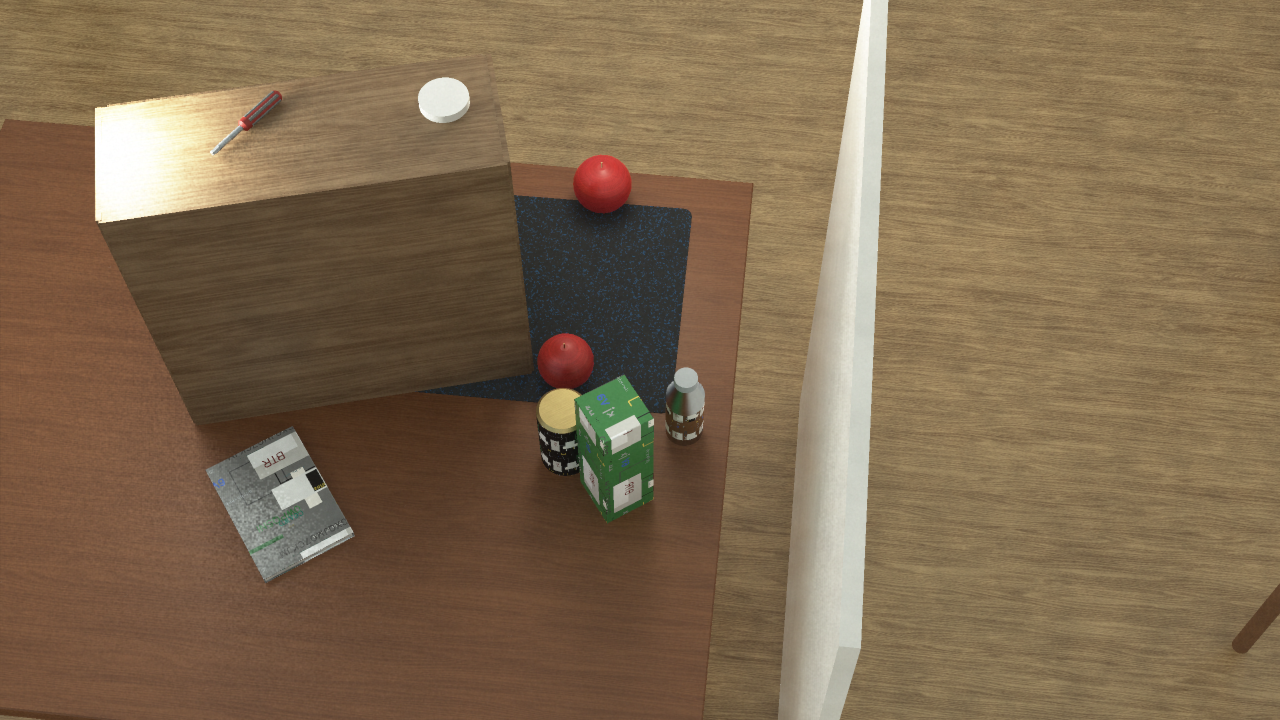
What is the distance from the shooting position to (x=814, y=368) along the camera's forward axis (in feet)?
8.025

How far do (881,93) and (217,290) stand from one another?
80.5 cm

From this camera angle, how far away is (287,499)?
2077 mm

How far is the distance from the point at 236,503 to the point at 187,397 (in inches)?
5.97

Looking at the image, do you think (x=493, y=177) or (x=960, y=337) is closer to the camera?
(x=493, y=177)

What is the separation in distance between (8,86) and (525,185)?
1493mm

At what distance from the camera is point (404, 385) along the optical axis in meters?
2.154

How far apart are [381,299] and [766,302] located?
1169 millimetres

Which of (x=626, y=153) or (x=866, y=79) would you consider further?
(x=626, y=153)

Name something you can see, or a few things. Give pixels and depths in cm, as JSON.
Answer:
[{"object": "box", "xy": [615, 448], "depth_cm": 191.5}, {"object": "screwdriver", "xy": [251, 118], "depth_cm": 182.2}]

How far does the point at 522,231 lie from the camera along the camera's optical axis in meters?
2.312

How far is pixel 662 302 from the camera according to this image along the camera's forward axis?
2247mm

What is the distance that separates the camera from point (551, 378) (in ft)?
6.993

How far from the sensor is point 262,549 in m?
2.040

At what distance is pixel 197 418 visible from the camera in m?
2.132

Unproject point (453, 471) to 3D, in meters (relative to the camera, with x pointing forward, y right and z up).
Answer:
(2.110, -0.244, -0.146)

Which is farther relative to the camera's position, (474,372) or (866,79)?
(474,372)

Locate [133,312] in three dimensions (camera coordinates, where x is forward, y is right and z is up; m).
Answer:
(2.244, -0.705, 0.066)
